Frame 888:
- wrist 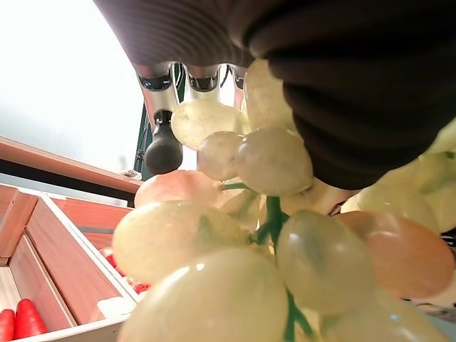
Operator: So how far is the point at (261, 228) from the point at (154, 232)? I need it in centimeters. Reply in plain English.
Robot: The segment joining the point at (261, 228) and the point at (154, 232) has a length of 3.9 centimetres.
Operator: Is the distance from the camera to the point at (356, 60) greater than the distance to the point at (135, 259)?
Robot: No
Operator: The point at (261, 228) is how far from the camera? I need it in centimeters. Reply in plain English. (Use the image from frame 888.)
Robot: The point at (261, 228) is at a depth of 8.3 centimetres.
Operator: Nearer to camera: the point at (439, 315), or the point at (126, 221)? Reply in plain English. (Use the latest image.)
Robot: Of the point at (439, 315) and the point at (126, 221), the one in front from the camera's view is the point at (126, 221).
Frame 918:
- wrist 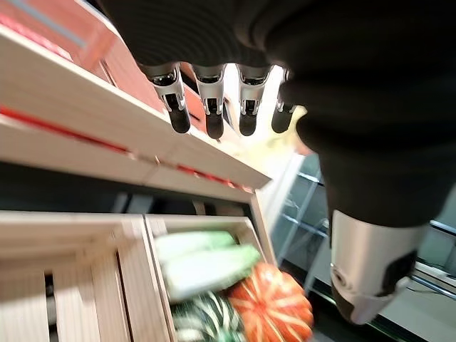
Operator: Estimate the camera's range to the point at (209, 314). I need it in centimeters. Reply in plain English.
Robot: Along the camera's viewing axis, the point at (209, 314) is 41.7 centimetres out.
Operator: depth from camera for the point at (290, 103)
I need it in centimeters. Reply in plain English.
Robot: The z-distance from the camera to the point at (290, 103) is 6.5 centimetres.
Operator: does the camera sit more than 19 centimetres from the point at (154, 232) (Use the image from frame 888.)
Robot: No
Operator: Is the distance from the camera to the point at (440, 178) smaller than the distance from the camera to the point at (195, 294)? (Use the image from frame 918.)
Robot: Yes
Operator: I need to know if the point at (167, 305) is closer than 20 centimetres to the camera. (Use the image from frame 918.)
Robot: No
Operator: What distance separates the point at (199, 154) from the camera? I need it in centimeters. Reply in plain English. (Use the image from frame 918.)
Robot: The point at (199, 154) lies at roughly 41.5 centimetres from the camera.
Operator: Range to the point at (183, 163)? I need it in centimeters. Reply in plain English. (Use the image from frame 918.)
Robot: In camera coordinates, the point at (183, 163) has a depth of 40.7 centimetres.
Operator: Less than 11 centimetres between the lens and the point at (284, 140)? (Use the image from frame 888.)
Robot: Yes
